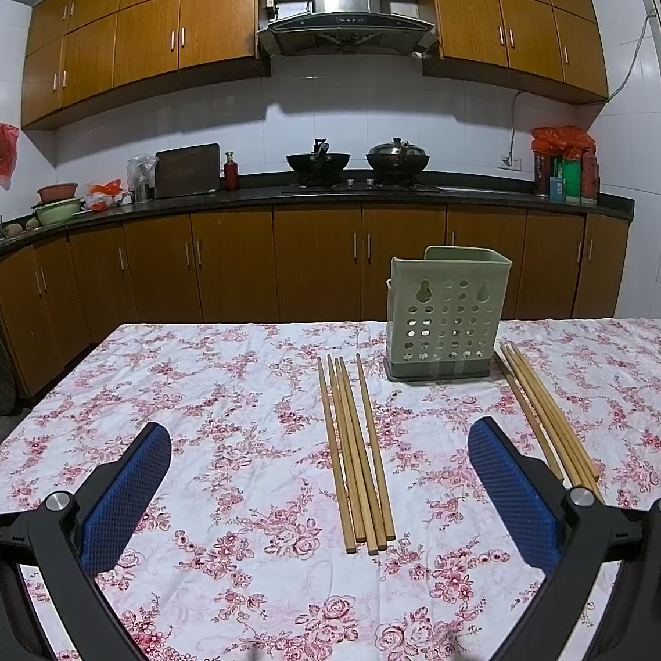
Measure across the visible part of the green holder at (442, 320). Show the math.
Actual size ~ 15.8 cm
Edge pixels: (445, 380), (450, 246)
Size in the image = sqrt((450 - 445)**2 + (380 - 246)**2) = 134 px
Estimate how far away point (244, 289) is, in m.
1.620
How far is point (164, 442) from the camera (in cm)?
10.9
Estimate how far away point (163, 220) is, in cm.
149.5
